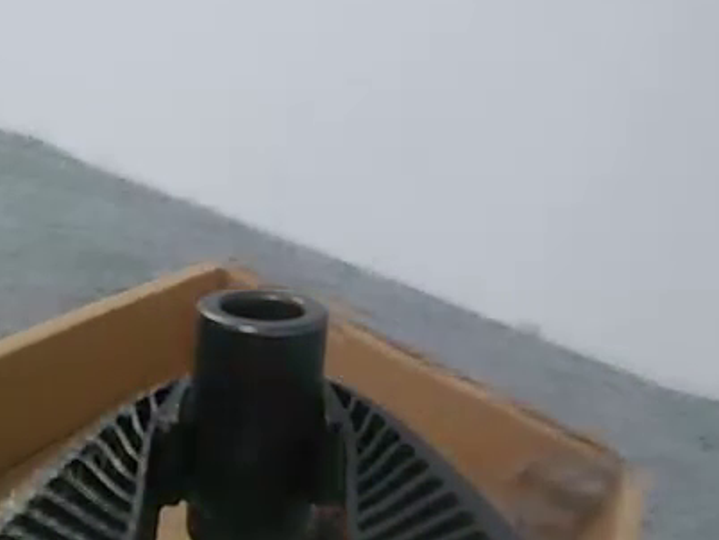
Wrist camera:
Seen from the camera, the black sleeve @ (260, 360) lies at a depth of 10.9 cm.
Comparing point (528, 224) with point (571, 453), the nearer to the camera is point (571, 453).
Of point (694, 109) and point (129, 446), the one sitting further away is point (694, 109).
The z-distance from the camera to point (710, 328) is 42.2 cm.
